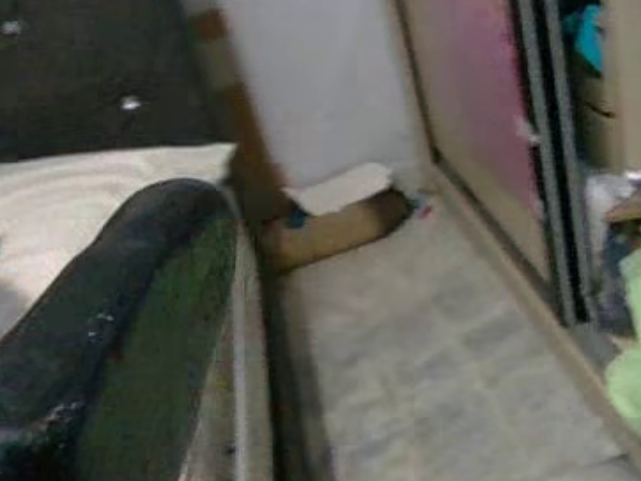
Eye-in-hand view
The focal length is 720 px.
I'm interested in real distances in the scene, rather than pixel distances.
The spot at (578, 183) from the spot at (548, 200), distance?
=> about 2.5 in
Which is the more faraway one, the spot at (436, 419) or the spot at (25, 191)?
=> the spot at (436, 419)
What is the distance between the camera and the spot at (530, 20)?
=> about 36.3 in
